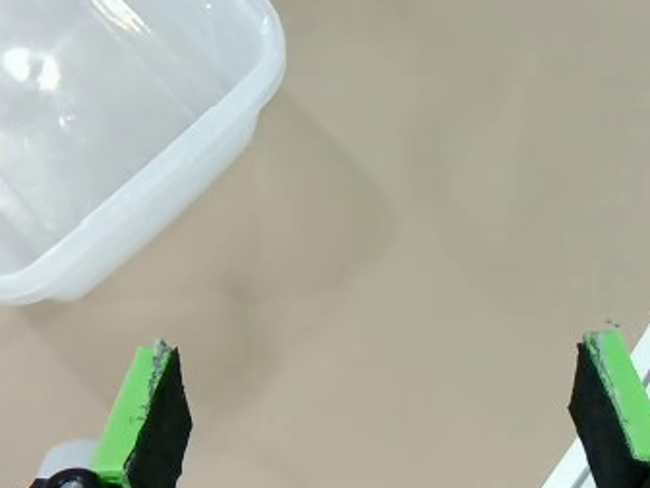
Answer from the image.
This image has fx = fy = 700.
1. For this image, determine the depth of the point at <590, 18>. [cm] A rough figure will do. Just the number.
50
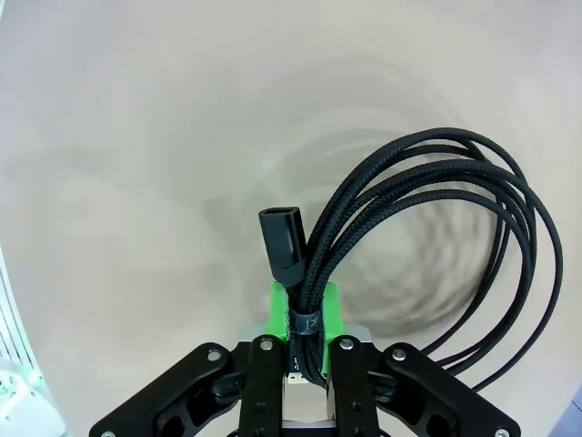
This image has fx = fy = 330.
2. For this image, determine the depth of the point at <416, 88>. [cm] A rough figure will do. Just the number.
16
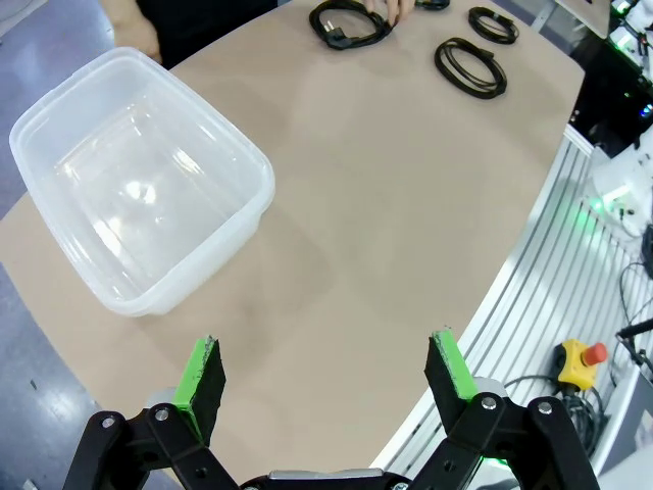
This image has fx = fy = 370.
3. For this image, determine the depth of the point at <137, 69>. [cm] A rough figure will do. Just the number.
40
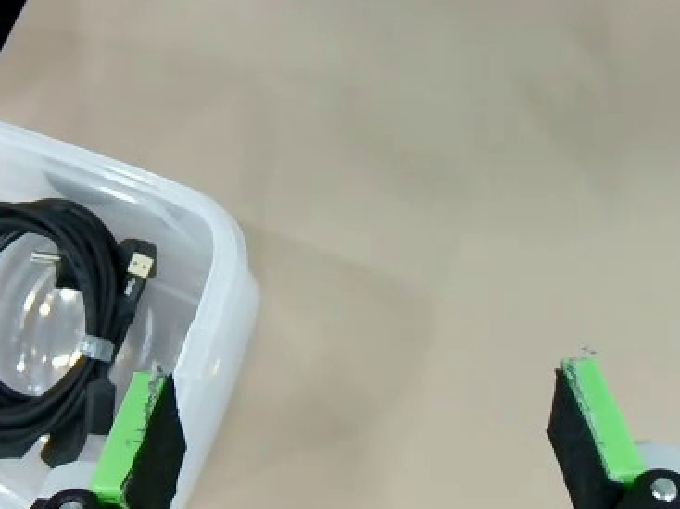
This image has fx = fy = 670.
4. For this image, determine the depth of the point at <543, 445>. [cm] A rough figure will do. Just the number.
38
